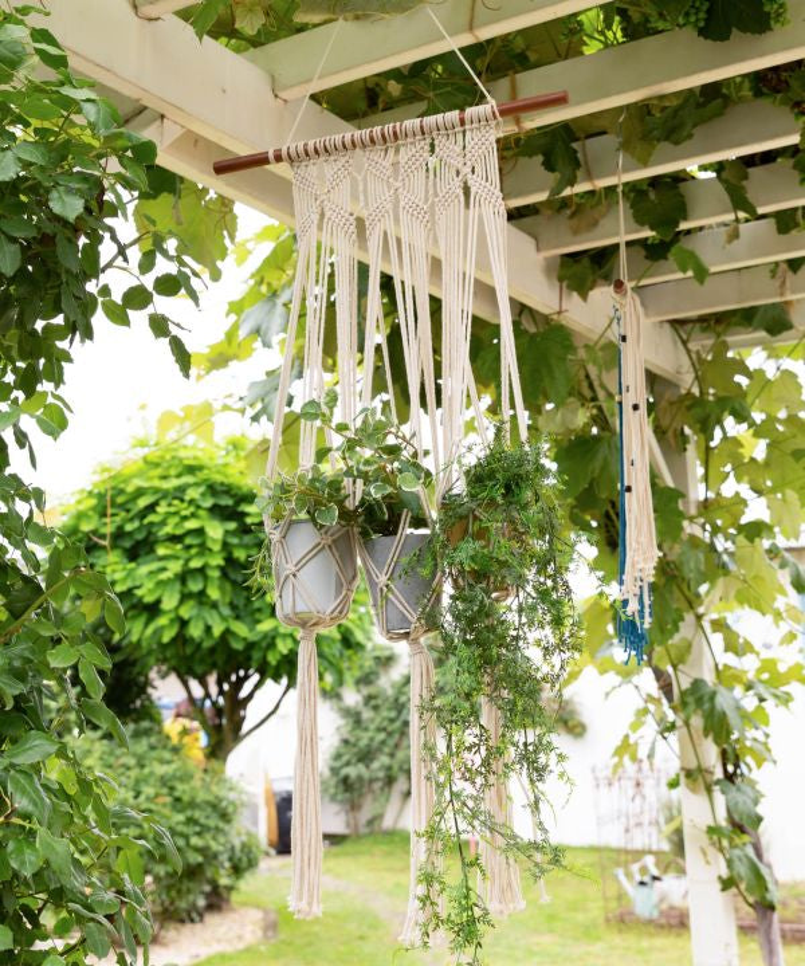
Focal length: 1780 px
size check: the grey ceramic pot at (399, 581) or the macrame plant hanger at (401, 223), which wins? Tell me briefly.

bigger is the macrame plant hanger

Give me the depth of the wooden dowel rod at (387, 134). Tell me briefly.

I'd say 2.31 m.

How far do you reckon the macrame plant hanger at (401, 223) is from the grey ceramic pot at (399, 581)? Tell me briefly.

The distance is about 0.48 m.

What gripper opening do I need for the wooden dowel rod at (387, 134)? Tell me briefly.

Roughly 0.02 m.

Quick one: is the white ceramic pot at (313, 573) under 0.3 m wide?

Yes

